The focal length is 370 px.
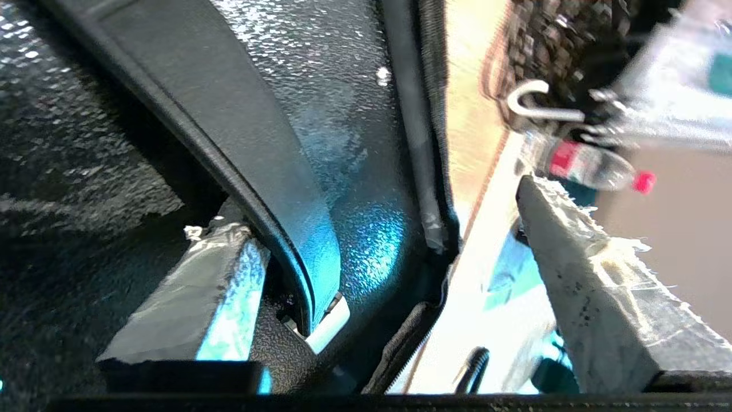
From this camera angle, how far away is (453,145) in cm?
53.0

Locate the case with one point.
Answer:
(319,86)

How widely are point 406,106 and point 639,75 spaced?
0.33 meters

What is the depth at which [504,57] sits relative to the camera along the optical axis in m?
0.54

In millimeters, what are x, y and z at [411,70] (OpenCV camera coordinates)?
(51, -151, 401)

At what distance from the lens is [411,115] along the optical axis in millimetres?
430

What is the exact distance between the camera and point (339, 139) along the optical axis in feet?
1.18

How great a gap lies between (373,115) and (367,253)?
0.544 feet

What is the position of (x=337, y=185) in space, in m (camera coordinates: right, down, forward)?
(-0.028, -0.024, 0.378)

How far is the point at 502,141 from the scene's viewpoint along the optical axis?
2.086 ft

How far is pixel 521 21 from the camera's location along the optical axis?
0.53 meters

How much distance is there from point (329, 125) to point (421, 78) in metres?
0.14

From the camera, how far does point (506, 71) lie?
1.827ft

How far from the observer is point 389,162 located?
431 mm

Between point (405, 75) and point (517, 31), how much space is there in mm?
251

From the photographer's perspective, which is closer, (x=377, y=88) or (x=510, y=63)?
(x=377, y=88)
